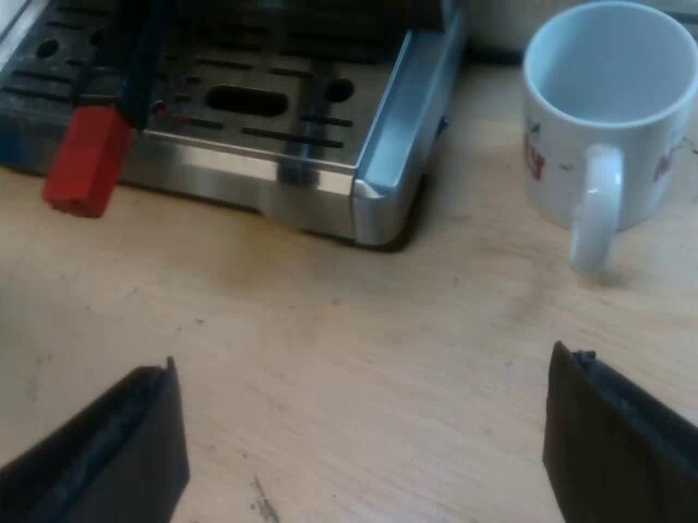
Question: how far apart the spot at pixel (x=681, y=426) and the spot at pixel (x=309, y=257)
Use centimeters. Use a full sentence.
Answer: distance from the spot at pixel (x=681, y=426) to the spot at pixel (x=309, y=257) is roughly 34.2 cm

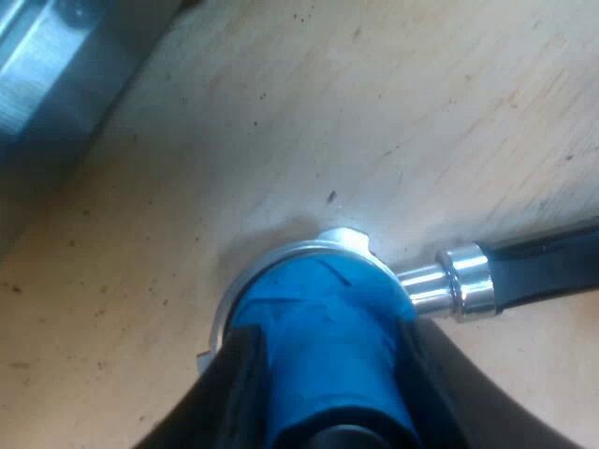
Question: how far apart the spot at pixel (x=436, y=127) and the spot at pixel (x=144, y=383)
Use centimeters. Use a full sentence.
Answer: distance from the spot at pixel (x=436, y=127) to the spot at pixel (x=144, y=383) is roughly 13.4 cm

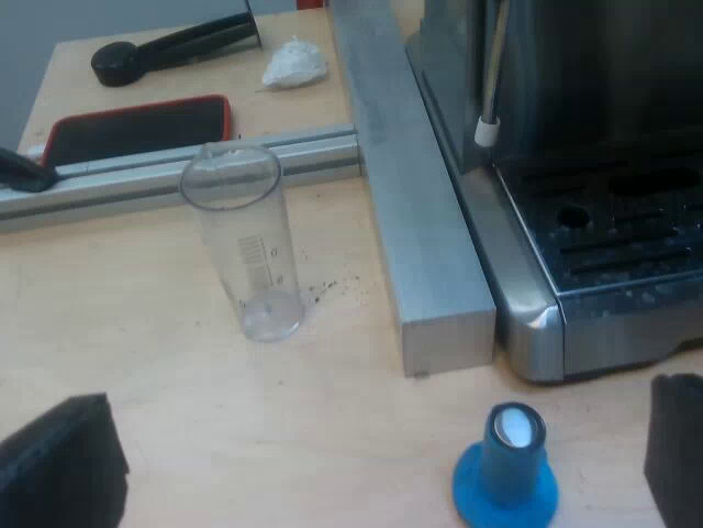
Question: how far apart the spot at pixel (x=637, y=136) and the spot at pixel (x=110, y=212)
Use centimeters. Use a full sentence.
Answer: distance from the spot at pixel (x=637, y=136) to the spot at pixel (x=110, y=212) is roughly 37.0 cm

